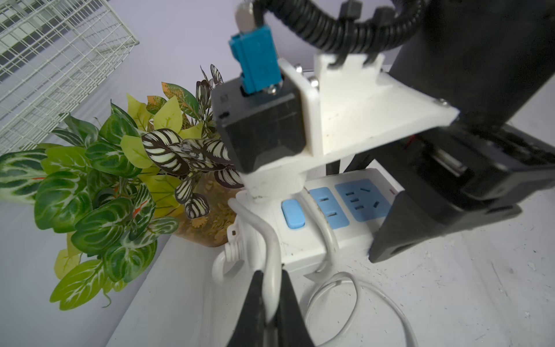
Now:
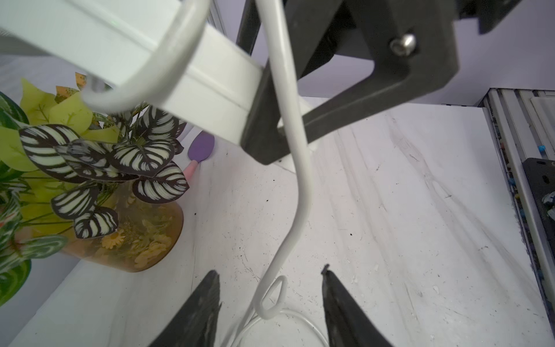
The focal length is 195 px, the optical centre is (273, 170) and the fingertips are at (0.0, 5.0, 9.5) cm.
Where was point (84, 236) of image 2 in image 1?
[192, 217]
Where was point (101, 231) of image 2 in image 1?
[200, 212]
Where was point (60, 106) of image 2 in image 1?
[160, 113]
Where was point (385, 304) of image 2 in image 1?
[465, 278]
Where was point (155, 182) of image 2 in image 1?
[230, 169]
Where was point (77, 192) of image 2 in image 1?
[186, 181]
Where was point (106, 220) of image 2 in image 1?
[201, 204]
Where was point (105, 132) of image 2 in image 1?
[191, 130]
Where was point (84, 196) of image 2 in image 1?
[188, 184]
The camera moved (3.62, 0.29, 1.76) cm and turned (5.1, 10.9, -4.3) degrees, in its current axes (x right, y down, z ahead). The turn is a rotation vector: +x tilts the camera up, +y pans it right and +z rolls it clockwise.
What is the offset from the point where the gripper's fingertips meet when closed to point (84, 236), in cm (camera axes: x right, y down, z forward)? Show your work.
Match in image 1: (192, 217)
Lens distortion: small
Corrected for the turn = (192, 217) rotated by (-5.1, -10.9, 4.3) degrees = (137, 234)
Shift in x = 137 - 84 = 53 px
Pixels from centre = 137 - 273 = -136 px
Depth = (focal length * move right - pixels from centre * move ahead) / shift = (195 * 3.62 - (-136) * 1.76) / 53 = (705.9 - (-239.36)) / 53 = 945.26 / 53 = 17.8 cm
Right of the camera: about -17.2 cm
Down from the camera: about 5.6 cm
From the fingertips = (right, down, depth) - fingertips = (-17.2, 5.6, 17.8) - (0.0, 5.0, 9.5) = (-17.2, 0.6, 8.3) cm
Would the fingertips close on that exact spot? no
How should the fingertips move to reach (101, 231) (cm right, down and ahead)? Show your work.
Match in image 1: (200, 212)
Lens distortion: small
Corrected for the turn = (200, 212) rotated by (-5.1, -10.9, 4.3) degrees = (147, 228)
Shift in x = 147 - 101 = 46 px
Pixels from centre = 147 - 273 = -126 px
Depth = (focal length * move right - pixels from centre * move ahead) / shift = (195 * 3.62 - (-126) * 1.76) / 46 = (705.9 - (-221.76)) / 46 = 927.66 / 46 = 20.2 cm
Right of the camera: about -17.8 cm
Down from the camera: about 5.9 cm
From the fingertips = (right, down, depth) - fingertips = (-17.8, 5.9, 20.2) - (0.0, 5.0, 9.5) = (-17.8, 0.9, 10.7) cm
Would the fingertips close on that exact spot? no
